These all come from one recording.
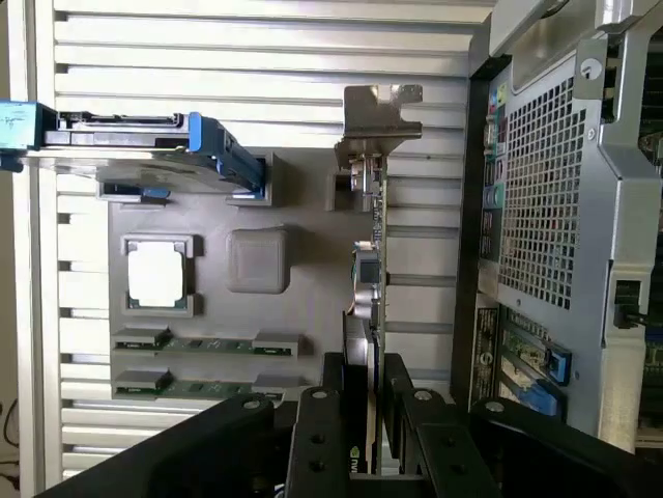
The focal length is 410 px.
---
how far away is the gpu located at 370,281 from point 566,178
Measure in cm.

11.9

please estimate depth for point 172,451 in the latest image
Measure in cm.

8.2

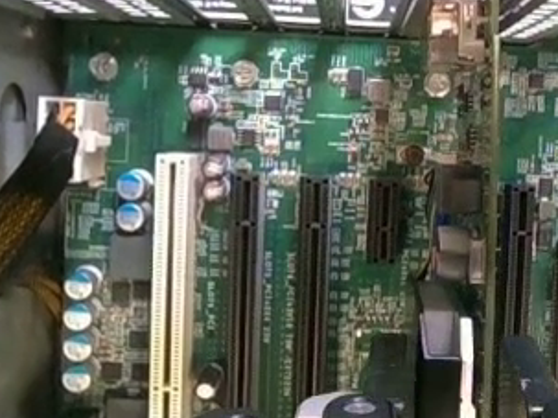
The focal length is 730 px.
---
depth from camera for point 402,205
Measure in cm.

22.0

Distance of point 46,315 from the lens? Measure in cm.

23.7

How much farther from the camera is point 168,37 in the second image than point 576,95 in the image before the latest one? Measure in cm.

5.1

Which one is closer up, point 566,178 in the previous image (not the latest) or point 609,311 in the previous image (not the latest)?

point 609,311 in the previous image (not the latest)

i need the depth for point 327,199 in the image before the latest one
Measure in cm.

29.1

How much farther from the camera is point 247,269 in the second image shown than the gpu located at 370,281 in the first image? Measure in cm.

7.1

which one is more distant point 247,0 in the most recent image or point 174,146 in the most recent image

point 174,146 in the most recent image

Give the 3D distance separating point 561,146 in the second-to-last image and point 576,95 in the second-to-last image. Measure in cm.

3.3

